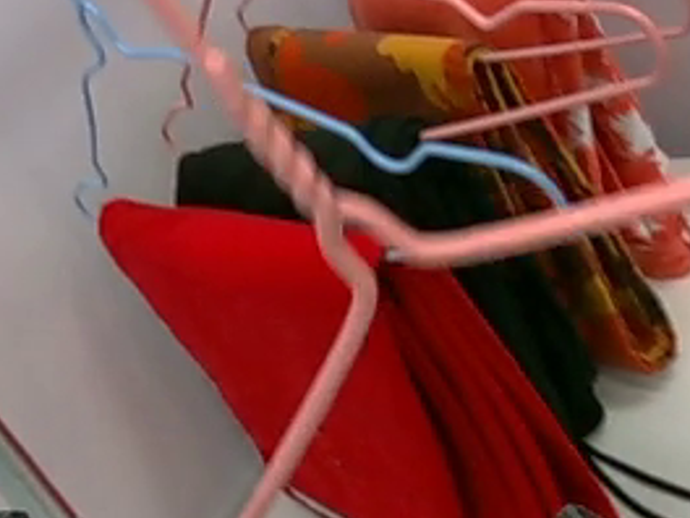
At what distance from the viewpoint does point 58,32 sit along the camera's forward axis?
0.69 m

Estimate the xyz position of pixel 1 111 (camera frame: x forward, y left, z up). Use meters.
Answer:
(0.663, 0.222, 0.094)

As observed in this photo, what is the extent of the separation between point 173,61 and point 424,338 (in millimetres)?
366

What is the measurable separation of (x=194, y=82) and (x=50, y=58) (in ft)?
0.38

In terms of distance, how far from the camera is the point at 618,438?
68.5 centimetres

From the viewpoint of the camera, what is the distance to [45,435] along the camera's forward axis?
69.1 cm

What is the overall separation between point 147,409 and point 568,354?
1.043ft

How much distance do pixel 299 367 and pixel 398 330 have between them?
0.10 m

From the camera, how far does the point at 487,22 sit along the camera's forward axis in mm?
625

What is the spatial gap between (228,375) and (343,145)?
18.7 cm

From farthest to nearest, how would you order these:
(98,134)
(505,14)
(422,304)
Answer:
(98,134), (505,14), (422,304)

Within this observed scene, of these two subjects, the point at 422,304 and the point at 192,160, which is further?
the point at 192,160

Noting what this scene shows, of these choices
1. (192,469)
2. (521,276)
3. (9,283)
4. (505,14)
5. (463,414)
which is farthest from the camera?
(192,469)

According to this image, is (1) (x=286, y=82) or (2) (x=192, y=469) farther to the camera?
(2) (x=192, y=469)

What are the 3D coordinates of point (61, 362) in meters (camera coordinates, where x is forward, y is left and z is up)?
(0.699, 0.198, -0.072)

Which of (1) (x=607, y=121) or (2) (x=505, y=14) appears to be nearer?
(2) (x=505, y=14)

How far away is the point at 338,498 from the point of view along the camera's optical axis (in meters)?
0.67

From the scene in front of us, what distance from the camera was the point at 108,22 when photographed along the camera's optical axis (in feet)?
2.36

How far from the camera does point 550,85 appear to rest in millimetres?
613

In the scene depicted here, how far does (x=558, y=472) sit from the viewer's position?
520mm

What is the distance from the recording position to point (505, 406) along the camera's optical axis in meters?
0.50

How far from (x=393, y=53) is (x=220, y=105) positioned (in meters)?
0.20

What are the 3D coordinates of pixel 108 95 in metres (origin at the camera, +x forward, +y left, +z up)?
(0.721, 0.165, 0.112)
